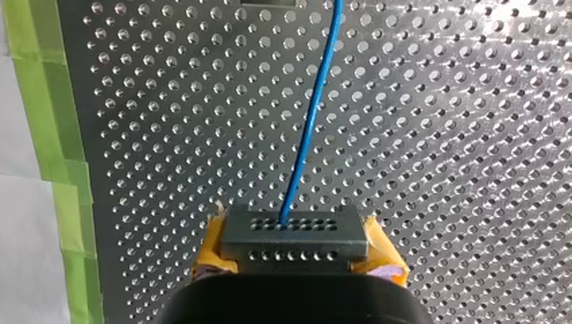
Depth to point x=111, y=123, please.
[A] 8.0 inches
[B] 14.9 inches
[B]
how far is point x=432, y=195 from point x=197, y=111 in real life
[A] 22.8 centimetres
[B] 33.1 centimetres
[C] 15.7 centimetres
[A]
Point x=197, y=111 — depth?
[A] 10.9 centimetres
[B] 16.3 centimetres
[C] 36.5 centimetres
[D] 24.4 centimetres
[C]
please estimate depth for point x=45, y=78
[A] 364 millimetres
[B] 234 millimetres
[A]
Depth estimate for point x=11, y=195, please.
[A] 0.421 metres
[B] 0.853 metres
[A]
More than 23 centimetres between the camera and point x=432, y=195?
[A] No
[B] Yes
[B]
